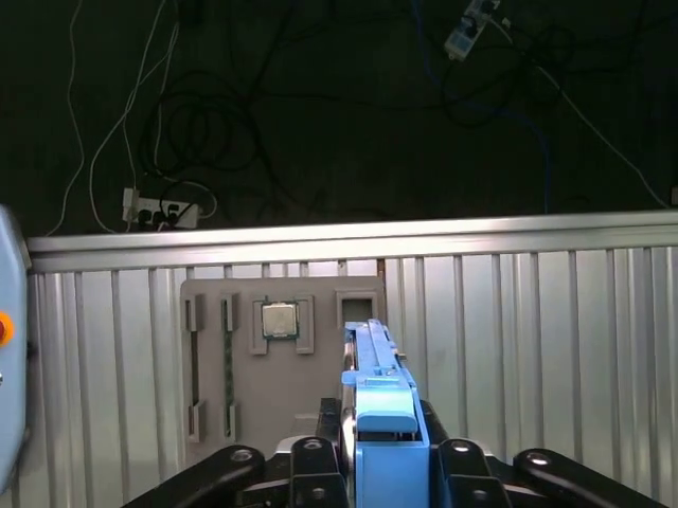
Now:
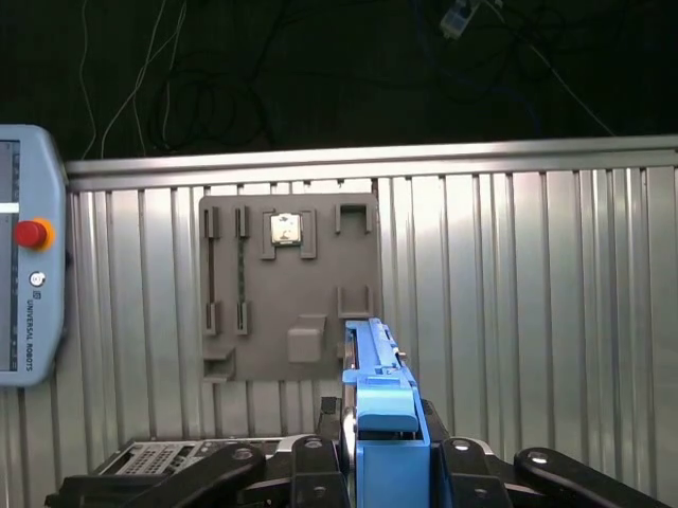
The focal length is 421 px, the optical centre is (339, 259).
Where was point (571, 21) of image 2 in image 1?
[582, 42]
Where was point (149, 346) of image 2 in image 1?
[126, 447]
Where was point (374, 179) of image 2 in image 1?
[380, 259]
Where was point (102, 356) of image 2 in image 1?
[71, 459]
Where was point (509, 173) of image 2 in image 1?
[531, 252]
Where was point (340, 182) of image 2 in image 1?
[341, 263]
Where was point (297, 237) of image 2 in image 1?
[292, 330]
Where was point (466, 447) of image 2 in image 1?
on the gripper
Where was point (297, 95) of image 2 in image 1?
[294, 119]
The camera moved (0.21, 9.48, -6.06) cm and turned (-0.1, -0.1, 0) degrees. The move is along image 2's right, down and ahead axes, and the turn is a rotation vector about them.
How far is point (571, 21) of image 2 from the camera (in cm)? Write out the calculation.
In image 1: (582, 42)
Lens distortion: small
With the camera's turn undone = (582, 42) rotated by (0.1, 0.1, 0) degrees = (583, 41)
Shift in y = 41 − 21 = 20 px
Pixels from centre = 41 − 259 = -218 px
Depth = (focal length × move down − pixels from centre × move ahead) / shift = (421 × 9.48 − (-218) × (-6.06)) / 20 = (3991.08 − 1321.08) / 20 = 2670 / 20 = 133.5 cm
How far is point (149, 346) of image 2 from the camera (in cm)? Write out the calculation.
In image 1: (126, 447)
Lens distortion: small
With the camera's turn undone = (126, 447) rotated by (0.1, 0.1, 0) degrees = (127, 446)
Shift in y = 446 − 346 = 100 px
Pixels from centre = 446 − 259 = 187 px
Depth = (focal length × move down − pixels from centre × move ahead) / shift = (421 × 9.48 − 187 × (-6.06)) / 100 = (3991.08 − (-1133.22)) / 100 = 5124.3 / 100 = 51.2 cm
